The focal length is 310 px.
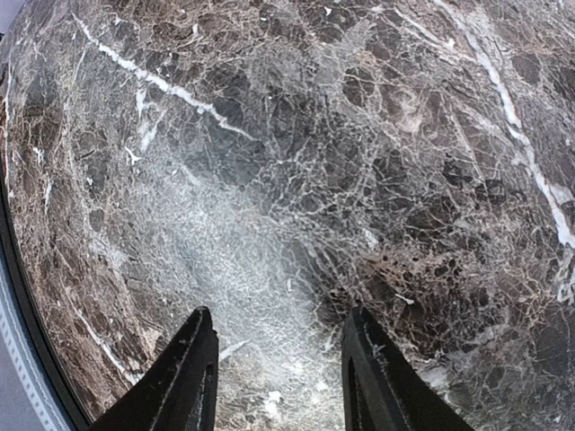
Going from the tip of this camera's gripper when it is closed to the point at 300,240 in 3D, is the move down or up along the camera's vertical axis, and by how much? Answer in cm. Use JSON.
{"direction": "up", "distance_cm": 2.0}

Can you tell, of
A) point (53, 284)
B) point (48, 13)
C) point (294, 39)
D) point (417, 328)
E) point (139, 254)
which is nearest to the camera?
point (417, 328)

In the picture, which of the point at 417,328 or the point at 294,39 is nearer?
the point at 417,328

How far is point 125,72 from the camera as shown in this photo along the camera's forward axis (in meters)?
0.18

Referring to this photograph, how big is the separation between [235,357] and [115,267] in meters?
0.09

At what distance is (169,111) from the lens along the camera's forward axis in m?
0.16

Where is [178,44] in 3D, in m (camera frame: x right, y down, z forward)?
(-0.062, -0.106, 0.163)

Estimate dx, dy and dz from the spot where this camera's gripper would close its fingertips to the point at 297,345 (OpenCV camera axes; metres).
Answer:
(0.008, 0.028, 0.050)

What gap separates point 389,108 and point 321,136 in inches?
1.29

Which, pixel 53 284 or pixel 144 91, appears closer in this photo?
pixel 144 91

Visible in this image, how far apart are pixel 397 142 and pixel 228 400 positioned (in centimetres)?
15.0

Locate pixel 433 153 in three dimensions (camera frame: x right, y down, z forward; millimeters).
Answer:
(64, -26, 114)

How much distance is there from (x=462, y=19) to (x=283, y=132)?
106 millimetres

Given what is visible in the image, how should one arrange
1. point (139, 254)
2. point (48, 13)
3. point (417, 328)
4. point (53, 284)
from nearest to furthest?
point (417, 328) < point (139, 254) < point (53, 284) < point (48, 13)

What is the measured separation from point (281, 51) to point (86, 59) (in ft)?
0.59

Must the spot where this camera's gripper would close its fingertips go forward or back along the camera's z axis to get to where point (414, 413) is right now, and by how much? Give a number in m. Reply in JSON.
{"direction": "back", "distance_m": 0.041}

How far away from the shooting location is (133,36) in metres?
0.18

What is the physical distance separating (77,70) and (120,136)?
105 mm

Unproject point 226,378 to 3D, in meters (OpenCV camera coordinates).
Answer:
(-0.026, 0.083, 0.142)

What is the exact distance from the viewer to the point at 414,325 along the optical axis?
11.4cm

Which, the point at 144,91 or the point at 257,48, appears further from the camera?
the point at 144,91

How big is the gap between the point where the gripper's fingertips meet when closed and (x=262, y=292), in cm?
5.7

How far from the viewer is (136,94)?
0.566 ft

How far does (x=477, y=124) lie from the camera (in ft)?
0.35

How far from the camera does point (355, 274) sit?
0.405 feet

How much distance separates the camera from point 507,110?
10.2cm

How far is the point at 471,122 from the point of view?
10.8cm
